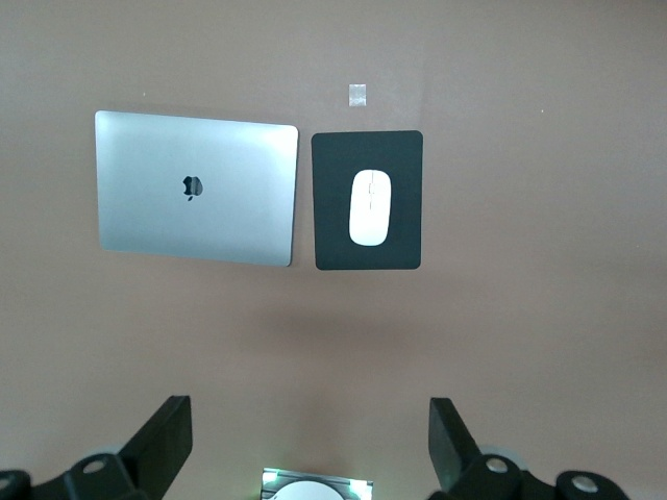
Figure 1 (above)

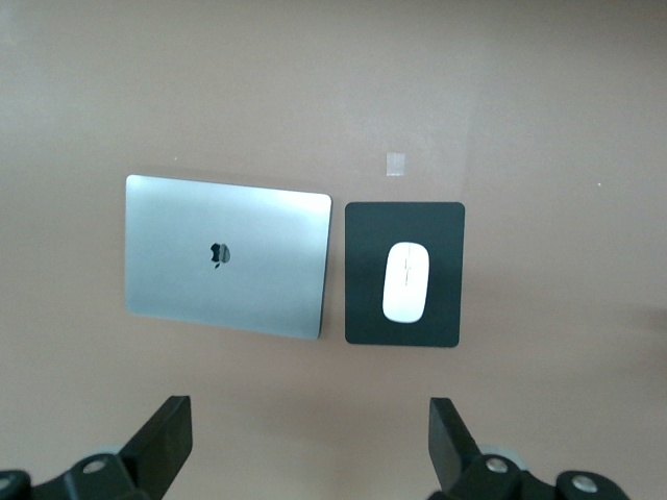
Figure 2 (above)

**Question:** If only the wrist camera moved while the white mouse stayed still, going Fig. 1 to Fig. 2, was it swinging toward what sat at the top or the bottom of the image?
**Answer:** The top.

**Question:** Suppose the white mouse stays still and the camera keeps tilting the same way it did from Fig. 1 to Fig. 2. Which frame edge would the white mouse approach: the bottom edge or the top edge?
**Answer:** The bottom edge.

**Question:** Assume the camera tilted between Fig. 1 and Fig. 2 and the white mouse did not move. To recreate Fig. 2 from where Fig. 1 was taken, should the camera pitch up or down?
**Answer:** Up.

